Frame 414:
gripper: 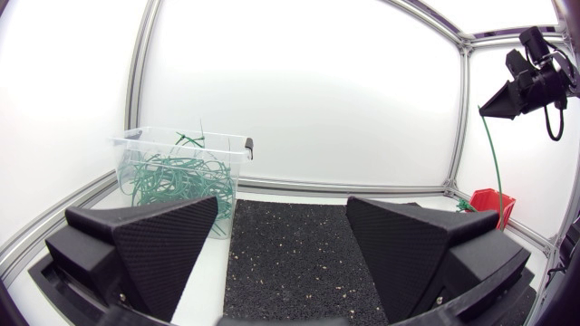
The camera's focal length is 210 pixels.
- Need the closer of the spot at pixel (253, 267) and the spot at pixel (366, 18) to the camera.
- the spot at pixel (253, 267)
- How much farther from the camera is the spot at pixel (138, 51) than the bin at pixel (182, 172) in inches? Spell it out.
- six inches
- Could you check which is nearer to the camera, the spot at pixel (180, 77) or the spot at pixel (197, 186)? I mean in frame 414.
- the spot at pixel (197, 186)
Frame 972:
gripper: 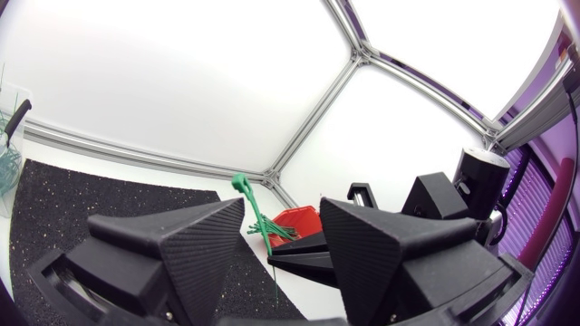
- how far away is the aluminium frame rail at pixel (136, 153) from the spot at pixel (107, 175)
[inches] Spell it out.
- five inches
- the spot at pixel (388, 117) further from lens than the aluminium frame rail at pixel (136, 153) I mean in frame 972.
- yes
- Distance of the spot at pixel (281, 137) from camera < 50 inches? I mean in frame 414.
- yes
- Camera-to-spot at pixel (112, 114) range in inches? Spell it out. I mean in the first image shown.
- seventeen inches
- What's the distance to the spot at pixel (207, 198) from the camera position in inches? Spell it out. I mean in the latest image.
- twenty-three inches
